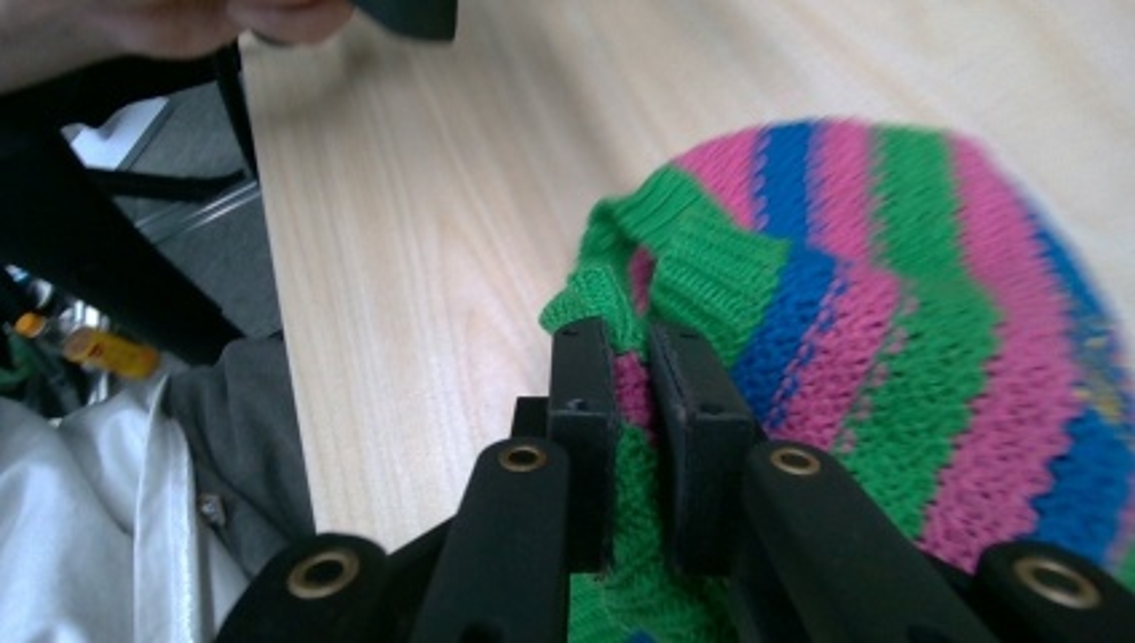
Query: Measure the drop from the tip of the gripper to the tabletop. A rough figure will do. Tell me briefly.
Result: The tips are 6 centimeters up.
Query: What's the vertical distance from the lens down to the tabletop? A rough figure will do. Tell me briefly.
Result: The camera is at 16 centimeters.
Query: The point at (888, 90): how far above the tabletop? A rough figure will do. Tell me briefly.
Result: Its height is 0 centimeters.
